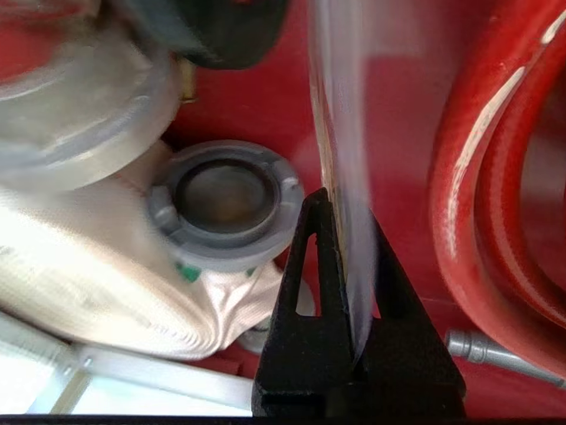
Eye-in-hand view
What's the camera's distance to the grey coupling near x=226, y=203 in inches? Just the number.
10.7
Looking at this photo, would you say pixel x=181, y=171 is nearer to the camera than pixel x=108, y=163? Reply YES or NO.
NO
How far would I have to move to get from pixel x=29, y=186 to the grey coupling near x=226, y=203 in a straight line in inches? Just the number.
4.9
Pixel x=520, y=396 to pixel x=181, y=171, how far in inches? Just the number.
16.1
So how far away from us is pixel x=29, y=186 in this picture in inches? Just the number.
6.6
What is the Euclidean distance between pixel x=108, y=163 and pixel x=254, y=345 in inches? Just the number.
12.0
